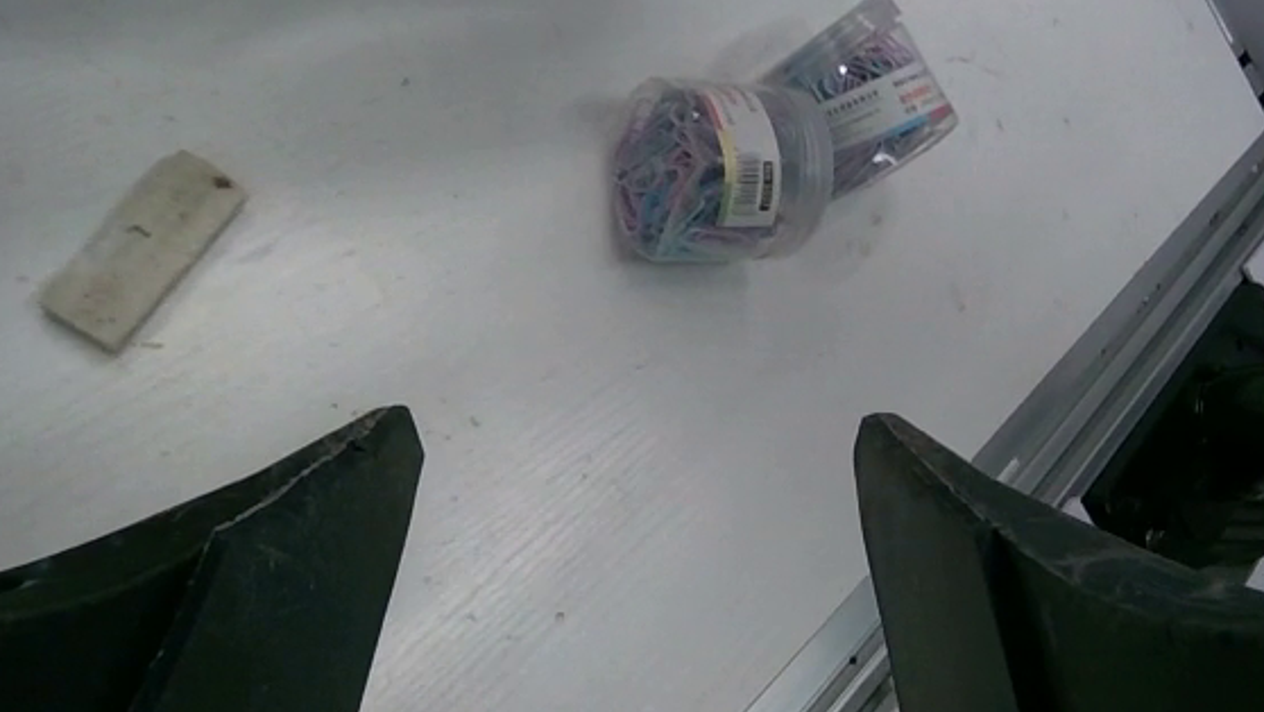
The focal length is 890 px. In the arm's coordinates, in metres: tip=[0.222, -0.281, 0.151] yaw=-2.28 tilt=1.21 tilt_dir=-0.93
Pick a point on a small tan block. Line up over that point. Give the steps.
Small tan block: at (143, 248)
Spot straight below the gripper: (418, 488)
Gap right in the picture ~ -0.079 m
Gap up in the picture ~ 0.056 m
Picture right, in the arm's axes = (cos(yaw), sin(yaw)) = (cos(-2.28), sin(-2.28)) = (-0.651, -0.759)
Picture up, in the arm's axes = (-sin(yaw), cos(yaw)) = (0.759, -0.651)
Move = gap right * picture right + gap up * picture up = -0.079 * (-0.651, -0.759) + 0.056 * (0.759, -0.651) = (0.094, 0.024) m
New position = tip + move = (0.222, -0.281) + (0.094, 0.024) = (0.316, -0.257) m
Length of the move = sqrt(0.094**2 + 0.024**2) = 0.097 m
Lined up before moving (within 0.02 m)? 0.097 >= 0.02, so no
